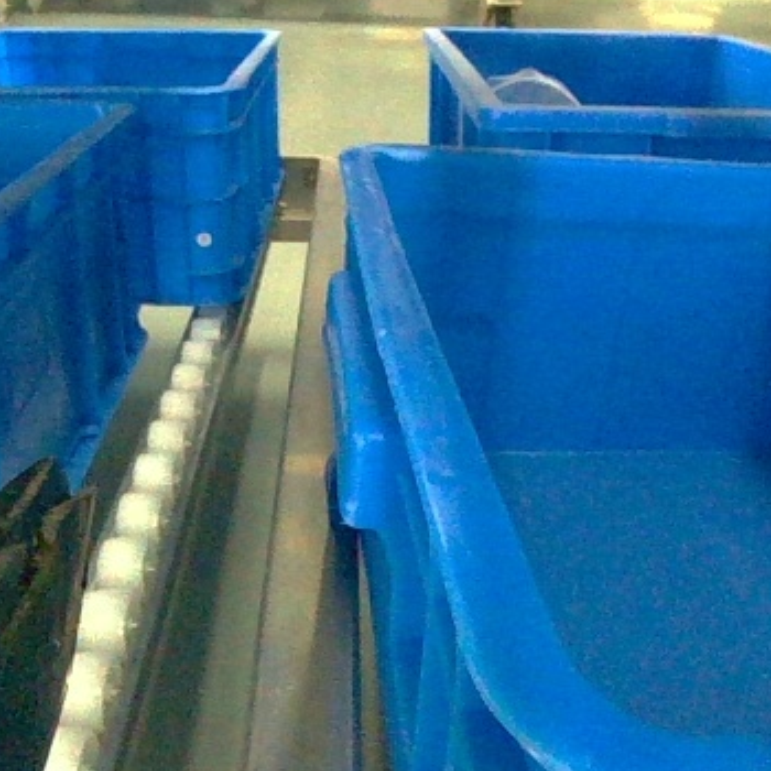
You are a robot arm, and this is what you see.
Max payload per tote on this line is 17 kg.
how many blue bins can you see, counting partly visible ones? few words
Four blue bins
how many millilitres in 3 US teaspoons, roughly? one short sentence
3 US teaspoons is about 14.8 millilitres.
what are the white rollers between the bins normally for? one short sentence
They let bins or boxes roll along with little effort.
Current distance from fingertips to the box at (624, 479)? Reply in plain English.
The gap is 0.380 m.
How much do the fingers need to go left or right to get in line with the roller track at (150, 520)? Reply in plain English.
0.125 m to the left or so.
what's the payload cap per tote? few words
17 kg
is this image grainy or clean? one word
Grainy
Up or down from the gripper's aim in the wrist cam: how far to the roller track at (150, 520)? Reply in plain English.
Shift 0.264 m down to line up.
